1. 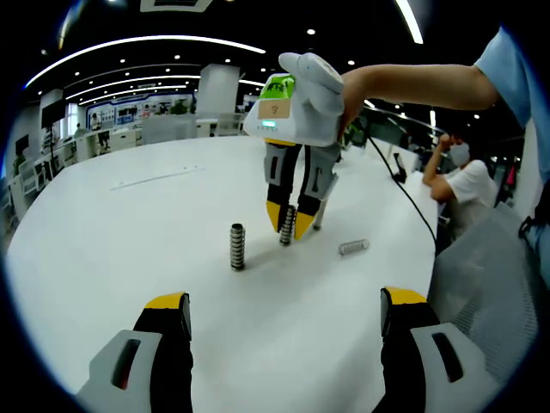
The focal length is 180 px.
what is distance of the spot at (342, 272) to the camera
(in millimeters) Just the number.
220
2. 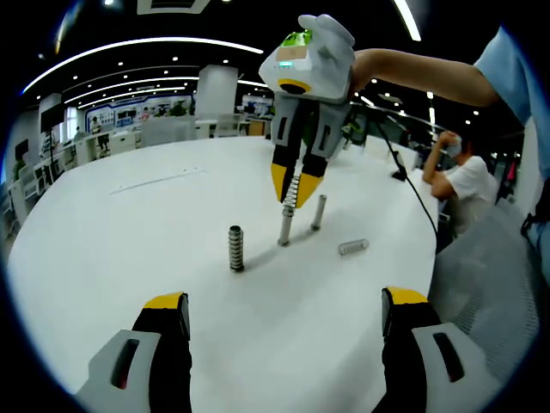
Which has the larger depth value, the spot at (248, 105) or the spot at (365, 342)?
spot at (248, 105)
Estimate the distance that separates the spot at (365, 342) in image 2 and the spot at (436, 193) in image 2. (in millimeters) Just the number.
812
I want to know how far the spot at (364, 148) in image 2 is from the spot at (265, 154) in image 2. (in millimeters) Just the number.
984
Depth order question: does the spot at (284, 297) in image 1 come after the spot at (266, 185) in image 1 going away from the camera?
no
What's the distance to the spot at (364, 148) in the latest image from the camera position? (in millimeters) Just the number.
1332
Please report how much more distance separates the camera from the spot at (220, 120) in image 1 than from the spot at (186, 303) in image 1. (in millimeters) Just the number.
2658
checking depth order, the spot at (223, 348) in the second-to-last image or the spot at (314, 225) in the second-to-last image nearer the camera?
spot at (223, 348) in the second-to-last image
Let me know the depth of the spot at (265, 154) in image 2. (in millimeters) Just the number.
735
